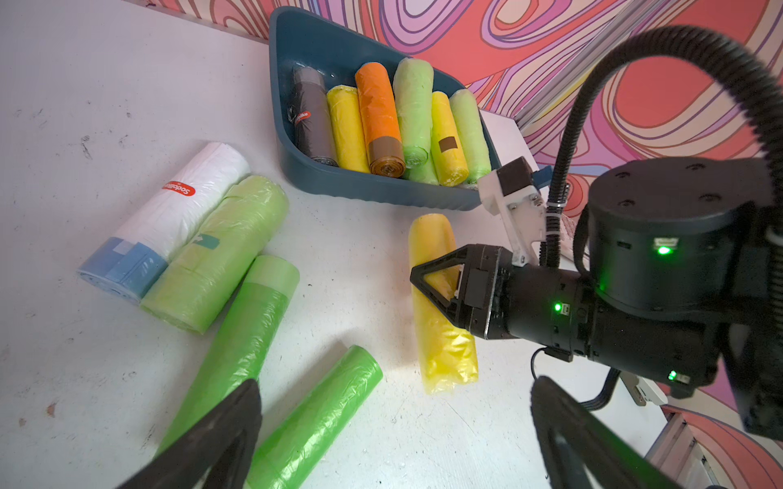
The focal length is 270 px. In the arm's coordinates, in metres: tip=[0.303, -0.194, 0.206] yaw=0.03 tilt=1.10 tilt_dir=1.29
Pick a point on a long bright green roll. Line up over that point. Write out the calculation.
Long bright green roll: pixel (286, 457)
Going straight down, the gripper lands at: (281, 409)
Error right in the picture: about 0.002 m
Error up in the picture: about -0.029 m
Picture right, in the arm's axes = (cos(yaw), sin(yaw)) = (cos(0.03), sin(0.03)) = (1.000, 0.030)
Picture up, in the arm's axes = (-sin(yaw), cos(yaw)) = (-0.030, 1.000)
Move = error right * picture right + error up * picture up = 0.002 * (1.000, 0.030) + (-0.029) * (-0.030, 1.000) = (0.003, -0.029) m
Goal = tip + move = (0.303, -0.194) + (0.003, -0.029) = (0.306, -0.223) m
Distance to move = sqrt(0.003^2 + (-0.029)^2) = 0.029 m
Already lined up (within 0.02 m)? 0.029 >= 0.02, so no
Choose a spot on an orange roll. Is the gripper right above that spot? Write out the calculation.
Orange roll: pixel (376, 95)
Going straight down, the gripper lands at: (281, 409)
Error right in the picture: about 0.037 m
Error up in the picture: about 0.329 m
Picture right, in the arm's axes = (cos(yaw), sin(yaw)) = (cos(0.03), sin(0.03)) = (1.000, 0.030)
Picture up, in the arm's axes = (-sin(yaw), cos(yaw)) = (-0.030, 1.000)
Move = error right * picture right + error up * picture up = 0.037 * (1.000, 0.030) + 0.329 * (-0.030, 1.000) = (0.027, 0.330) m
Goal = tip + move = (0.303, -0.194) + (0.027, 0.330) = (0.330, 0.136) m
Distance to move = sqrt(0.027^2 + 0.330^2) = 0.331 m
Lined up (within 0.02 m)? 0.331 >= 0.02, so no
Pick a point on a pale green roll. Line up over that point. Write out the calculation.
Pale green roll: pixel (414, 72)
Going straight down, the gripper lands at: (281, 409)
Error right in the picture: about 0.085 m
Error up in the picture: about 0.391 m
Picture right, in the arm's axes = (cos(yaw), sin(yaw)) = (cos(0.03), sin(0.03)) = (1.000, 0.030)
Picture up, in the arm's axes = (-sin(yaw), cos(yaw)) = (-0.030, 1.000)
Move = error right * picture right + error up * picture up = 0.085 * (1.000, 0.030) + 0.391 * (-0.030, 1.000) = (0.073, 0.394) m
Goal = tip + move = (0.303, -0.194) + (0.073, 0.394) = (0.376, 0.200) m
Distance to move = sqrt(0.073^2 + 0.394^2) = 0.401 m
Already lined up (within 0.02 m)? 0.401 >= 0.02, so no
